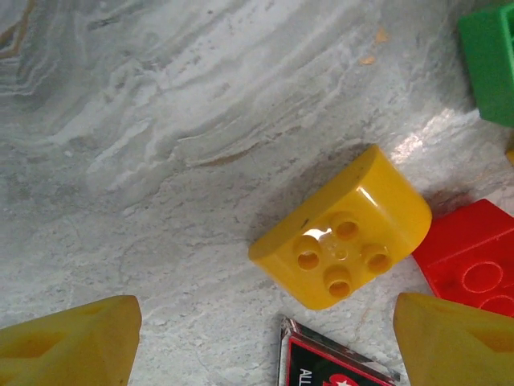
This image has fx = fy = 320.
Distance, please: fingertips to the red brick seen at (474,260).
Roughly 0.069 m.
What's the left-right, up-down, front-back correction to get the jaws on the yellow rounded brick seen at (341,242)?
0.025 m to the right, 0.013 m up and 0.018 m forward to reach the yellow rounded brick seen at (341,242).
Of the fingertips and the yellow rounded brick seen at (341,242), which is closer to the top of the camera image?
The yellow rounded brick seen at (341,242) is closer to the top edge than the fingertips.
